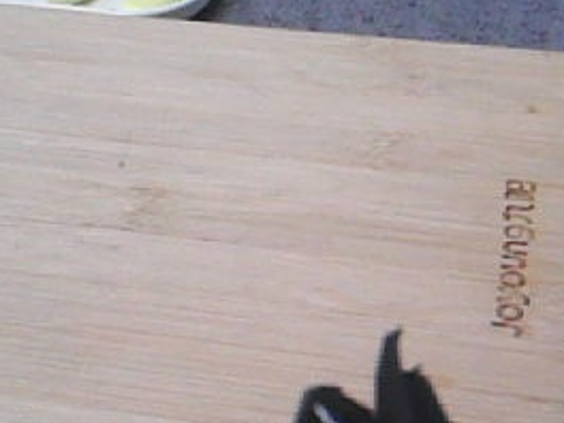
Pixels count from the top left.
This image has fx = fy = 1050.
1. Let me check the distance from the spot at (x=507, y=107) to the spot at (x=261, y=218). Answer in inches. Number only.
4.1
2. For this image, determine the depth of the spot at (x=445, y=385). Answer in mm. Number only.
278
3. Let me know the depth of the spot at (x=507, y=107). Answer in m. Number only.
0.373
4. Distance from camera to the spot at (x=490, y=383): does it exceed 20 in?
No
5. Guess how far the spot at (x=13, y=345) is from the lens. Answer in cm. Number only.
29.9
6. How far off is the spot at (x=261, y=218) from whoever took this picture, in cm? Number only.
33.3
